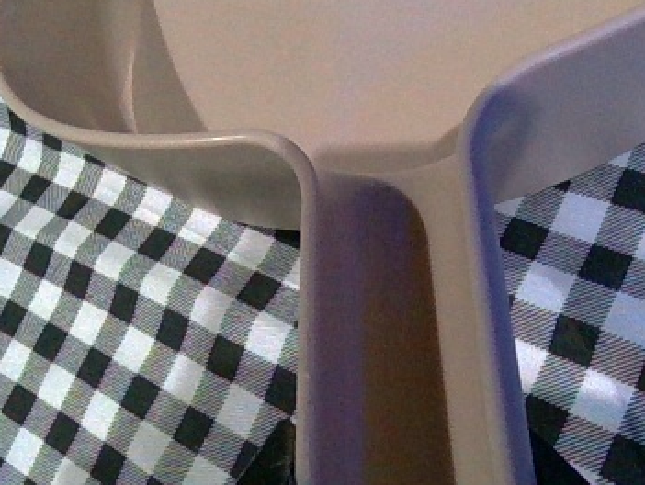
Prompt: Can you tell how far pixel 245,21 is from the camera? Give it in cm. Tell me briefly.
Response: Roughly 22.2 cm from the viewpoint.

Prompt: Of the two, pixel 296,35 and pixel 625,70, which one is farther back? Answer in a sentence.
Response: That would be pixel 296,35.

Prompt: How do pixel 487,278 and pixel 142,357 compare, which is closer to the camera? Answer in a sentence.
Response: Pixel 487,278 is nearer the lens.

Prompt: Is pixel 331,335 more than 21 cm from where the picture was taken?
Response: No.

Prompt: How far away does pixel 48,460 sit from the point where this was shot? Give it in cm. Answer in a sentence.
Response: That's 20.7 cm.

